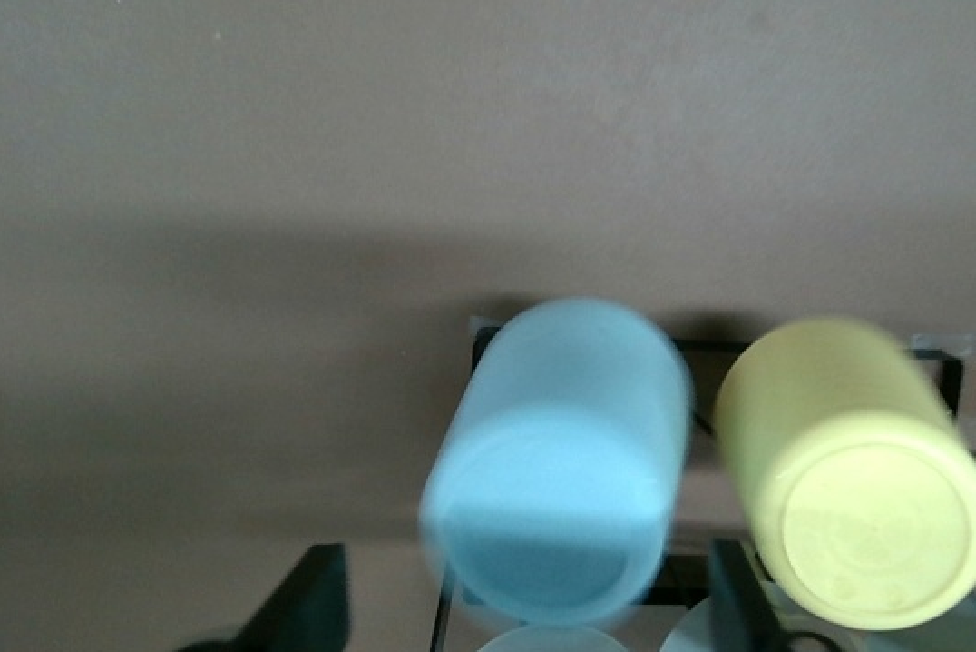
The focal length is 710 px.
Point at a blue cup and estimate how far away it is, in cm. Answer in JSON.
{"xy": [559, 462], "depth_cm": 15.9}
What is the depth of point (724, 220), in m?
0.32
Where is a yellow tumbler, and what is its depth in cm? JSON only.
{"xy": [857, 474], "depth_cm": 16.7}
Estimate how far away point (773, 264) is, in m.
0.32
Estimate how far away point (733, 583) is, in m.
0.13
